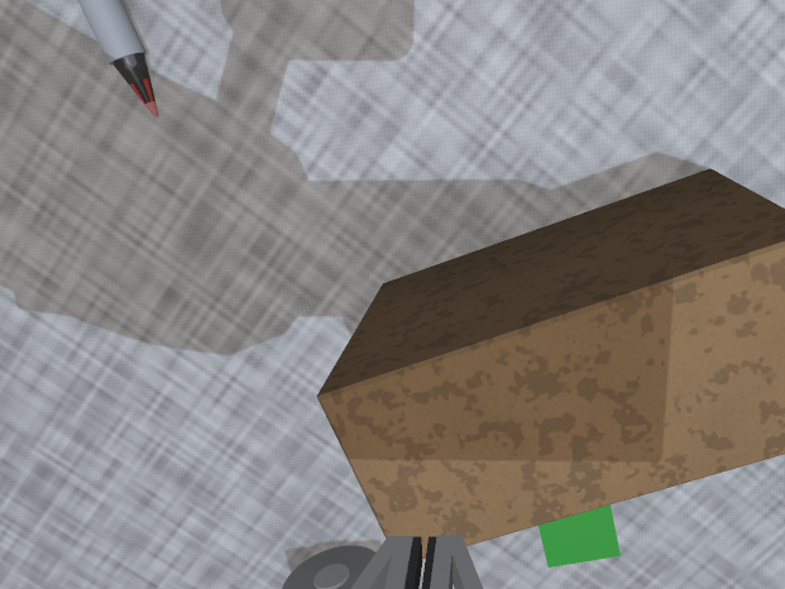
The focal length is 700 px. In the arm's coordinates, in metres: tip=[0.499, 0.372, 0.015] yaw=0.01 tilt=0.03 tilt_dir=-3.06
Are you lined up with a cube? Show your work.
Cube: pixel (580, 537)
Spot straight below the gripper: (451, 407)
Gap right in the picture ≈ 0.031 m
Gap up in the picture ≈ -0.071 m
Picture right, in the arm's axes = (cos(yaw), sin(yaw)) = (cos(0.01), sin(0.01)) = (1.000, 0.010)
Picture up, in the arm's axes = (-sin(yaw), cos(yaw)) = (-0.010, 1.000)
Move = gap right · picture right + gap up · picture up = 0.031 · (1.000, 0.010) + (-0.071) · (-0.010, 1.000) = (0.032, -0.071) m
New position = tip + move = (0.499, 0.372) + (0.032, -0.071) = (0.531, 0.301) m
Length of the move = √(0.032² + (-0.071)²) = 0.078 m
Lined up (within 0.02 m)? 0.078 ≥ 0.02, so no
